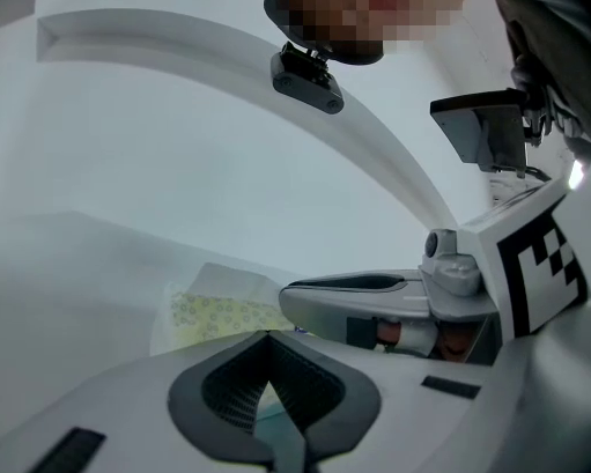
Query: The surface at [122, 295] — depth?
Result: About 40.5 cm
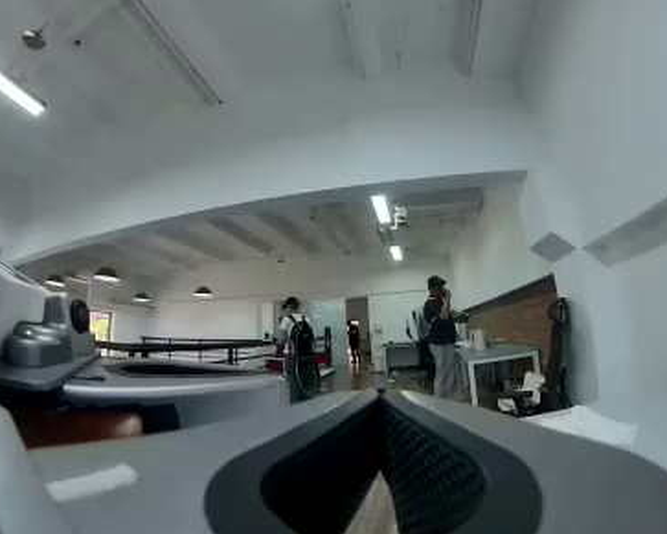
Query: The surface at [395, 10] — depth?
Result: About 162.5 cm
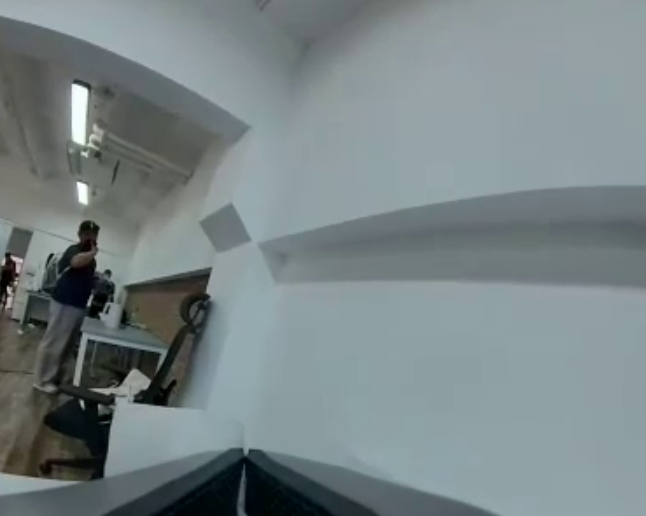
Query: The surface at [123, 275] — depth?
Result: About 517.5 cm
